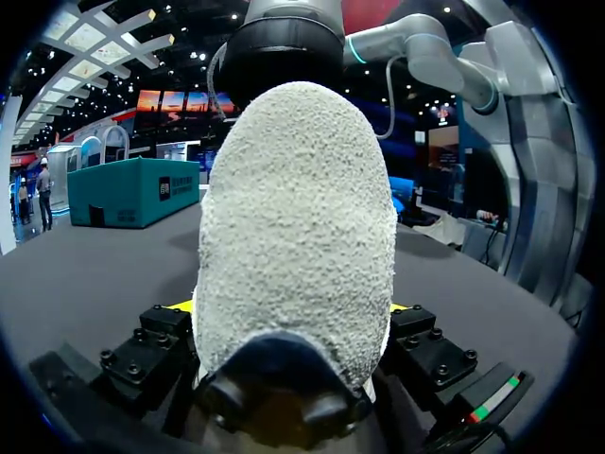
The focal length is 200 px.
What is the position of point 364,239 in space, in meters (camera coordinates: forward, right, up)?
(0.055, 0.019, -0.004)

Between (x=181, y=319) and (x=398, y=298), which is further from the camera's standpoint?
(x=398, y=298)

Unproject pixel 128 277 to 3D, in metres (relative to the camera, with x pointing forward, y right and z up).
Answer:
(0.155, -0.183, -0.056)

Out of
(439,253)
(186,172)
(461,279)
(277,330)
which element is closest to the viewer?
(277,330)

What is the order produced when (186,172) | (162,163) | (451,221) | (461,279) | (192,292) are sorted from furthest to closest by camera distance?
(451,221), (186,172), (162,163), (461,279), (192,292)

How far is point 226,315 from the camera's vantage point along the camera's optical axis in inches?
1.96

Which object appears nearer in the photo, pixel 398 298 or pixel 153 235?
pixel 398 298

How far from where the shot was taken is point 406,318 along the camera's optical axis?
6.8cm

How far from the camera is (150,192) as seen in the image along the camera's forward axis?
33.4 centimetres

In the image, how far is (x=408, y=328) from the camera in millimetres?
63

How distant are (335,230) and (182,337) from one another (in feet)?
0.230

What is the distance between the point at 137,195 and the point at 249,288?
15.38 inches

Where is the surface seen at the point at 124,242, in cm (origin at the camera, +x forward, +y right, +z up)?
(24.0, -28.5, -2.7)

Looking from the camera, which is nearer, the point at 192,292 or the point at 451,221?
the point at 192,292

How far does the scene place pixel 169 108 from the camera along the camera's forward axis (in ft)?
13.150

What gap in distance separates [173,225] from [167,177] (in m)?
0.139

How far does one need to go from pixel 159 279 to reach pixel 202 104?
230.23 inches

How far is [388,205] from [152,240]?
0.337 m

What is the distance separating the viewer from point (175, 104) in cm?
402.9

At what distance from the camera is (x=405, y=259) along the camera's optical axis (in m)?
0.261

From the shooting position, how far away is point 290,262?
51mm

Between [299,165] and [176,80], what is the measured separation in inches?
255.67

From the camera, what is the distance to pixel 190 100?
414.3 cm
